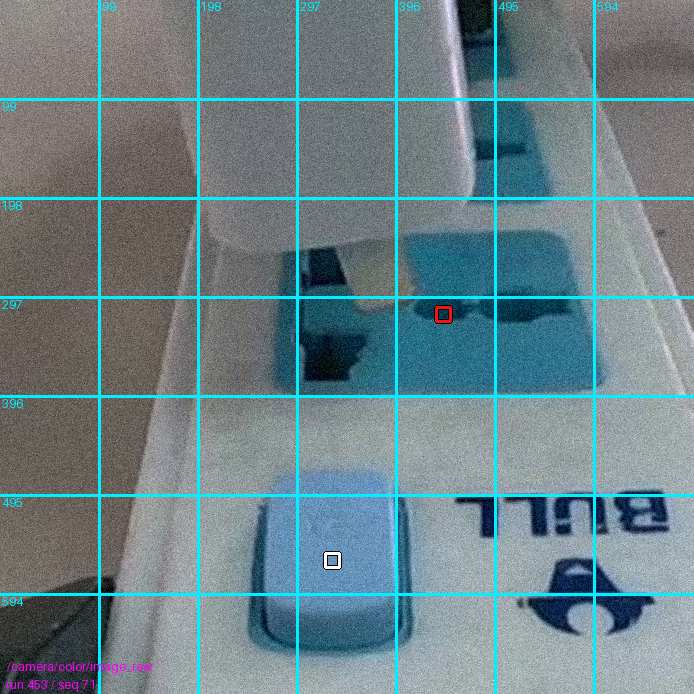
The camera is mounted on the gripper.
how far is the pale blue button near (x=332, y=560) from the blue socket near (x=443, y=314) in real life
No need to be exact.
The distance of the blue socket near (x=443, y=314) from the pale blue button near (x=332, y=560) is about 49 mm.
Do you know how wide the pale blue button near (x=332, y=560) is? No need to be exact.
Side to side, the width of the pale blue button near (x=332, y=560) is about 12 mm.
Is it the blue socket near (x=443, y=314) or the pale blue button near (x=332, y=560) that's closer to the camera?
Between the blue socket near (x=443, y=314) and the pale blue button near (x=332, y=560), the one closer to the camera is the pale blue button.
